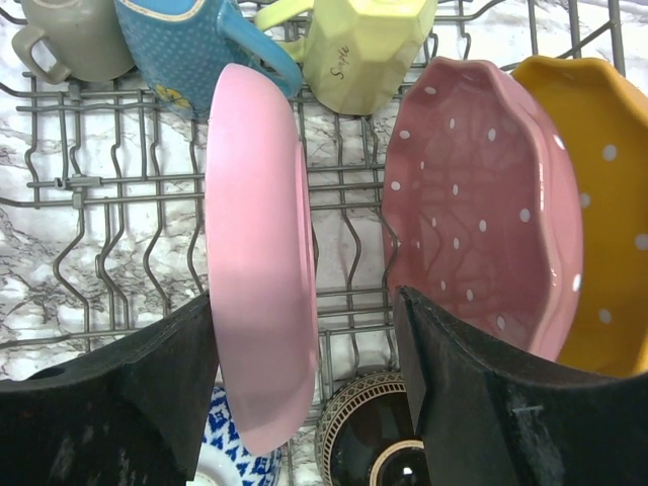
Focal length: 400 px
Suppose a half-photo thumbnail must exclude the part of the yellow plate at (597, 110). Which half, left or right, should it show?
Answer:
left
If the camera pans right, will the blue mug at (183, 41) drift toward the middle of the frame?
Answer:
no
